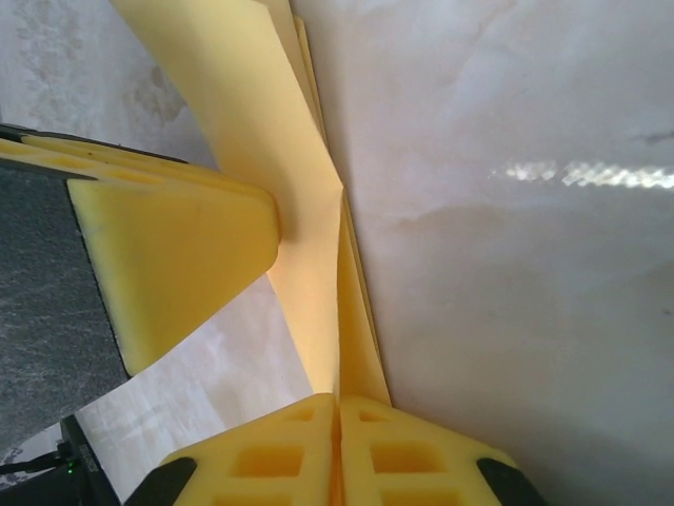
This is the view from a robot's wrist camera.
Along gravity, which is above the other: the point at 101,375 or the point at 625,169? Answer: the point at 101,375
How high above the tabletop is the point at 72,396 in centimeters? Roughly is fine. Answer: about 5 centimeters
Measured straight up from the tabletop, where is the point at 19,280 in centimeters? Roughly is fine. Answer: about 6 centimeters
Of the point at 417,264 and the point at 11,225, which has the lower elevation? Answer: the point at 417,264
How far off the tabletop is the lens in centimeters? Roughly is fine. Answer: about 6 centimeters
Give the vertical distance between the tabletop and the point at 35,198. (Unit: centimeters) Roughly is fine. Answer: about 5 centimeters
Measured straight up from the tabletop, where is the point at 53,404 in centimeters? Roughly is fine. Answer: about 5 centimeters
